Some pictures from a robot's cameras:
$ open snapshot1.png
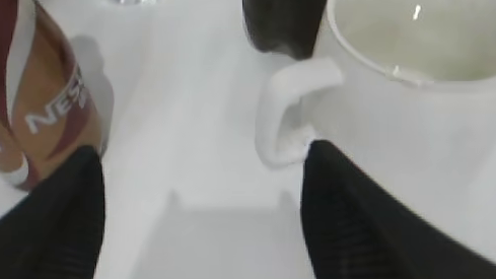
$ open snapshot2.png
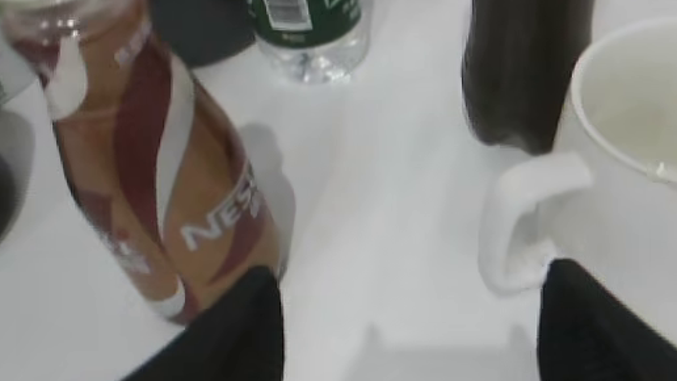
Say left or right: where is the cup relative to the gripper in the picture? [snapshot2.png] right
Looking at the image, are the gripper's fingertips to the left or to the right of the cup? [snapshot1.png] left
